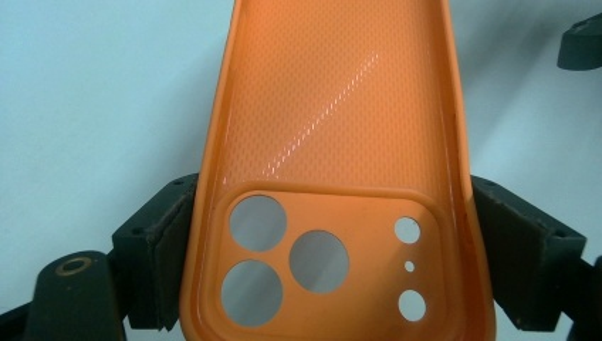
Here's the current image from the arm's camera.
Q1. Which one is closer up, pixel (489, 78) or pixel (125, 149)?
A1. pixel (125, 149)

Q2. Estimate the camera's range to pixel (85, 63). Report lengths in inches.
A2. 7.5 inches

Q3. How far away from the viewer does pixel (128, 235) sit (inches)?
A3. 2.3 inches

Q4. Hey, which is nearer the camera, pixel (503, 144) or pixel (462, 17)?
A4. pixel (503, 144)

